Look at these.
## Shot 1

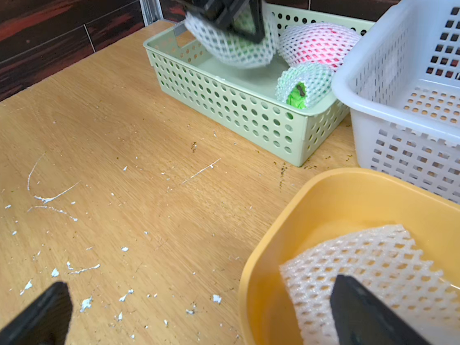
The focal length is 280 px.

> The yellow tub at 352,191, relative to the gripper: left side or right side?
Looks like right.
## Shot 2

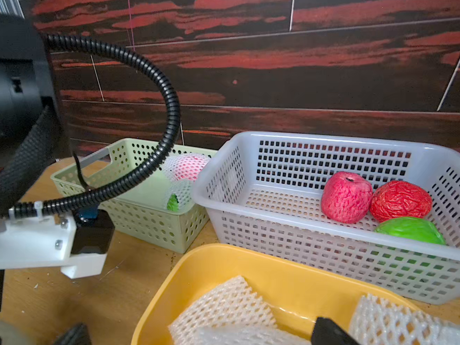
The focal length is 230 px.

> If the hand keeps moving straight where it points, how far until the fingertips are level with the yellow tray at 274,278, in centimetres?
15.0 centimeters from the fingertips.
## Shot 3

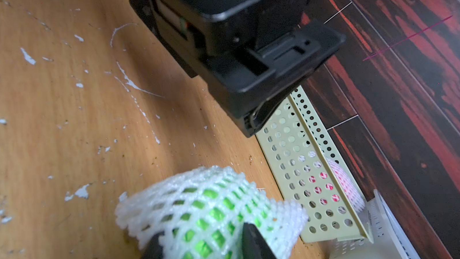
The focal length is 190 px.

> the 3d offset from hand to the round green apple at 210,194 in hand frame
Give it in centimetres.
Move the gripper 0.4 centimeters right, 1.4 centimeters up and 1.2 centimeters forward.
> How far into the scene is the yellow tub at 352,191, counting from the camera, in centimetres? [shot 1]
The depth is 23.2 centimeters.
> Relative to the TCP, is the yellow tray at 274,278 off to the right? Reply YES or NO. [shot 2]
YES
